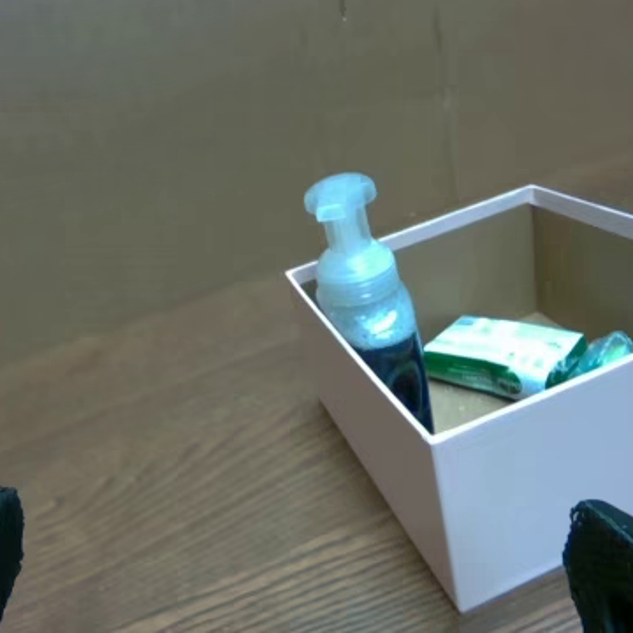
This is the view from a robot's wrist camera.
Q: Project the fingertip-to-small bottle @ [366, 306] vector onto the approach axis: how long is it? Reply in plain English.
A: About 7.3 inches along the axis.
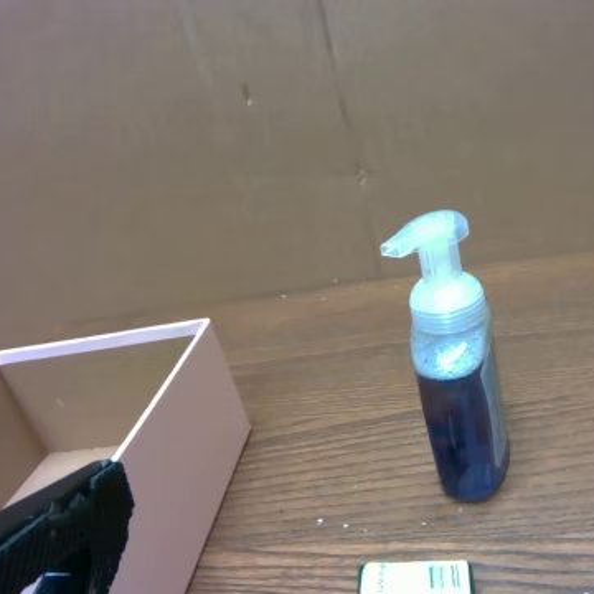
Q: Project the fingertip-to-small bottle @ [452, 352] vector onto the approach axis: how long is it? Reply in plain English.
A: About 6.8 inches along the axis.
